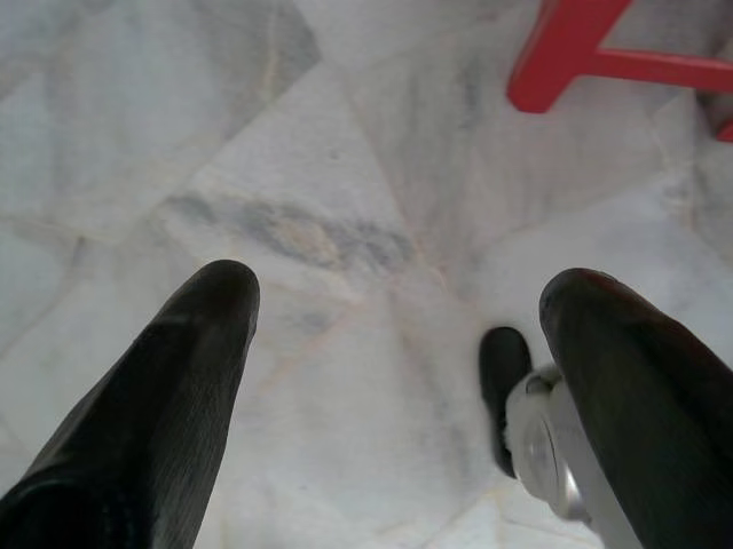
The camera is separated from the surface at column 408, row 407 by 64.0 cm.
The Euclidean distance from the surface at column 491, row 254 to the surface at column 496, row 331 measures 10.7 cm.
The vector from the surface at column 318, row 373 to the surface at column 408, row 407 has a length of 13.3 cm.
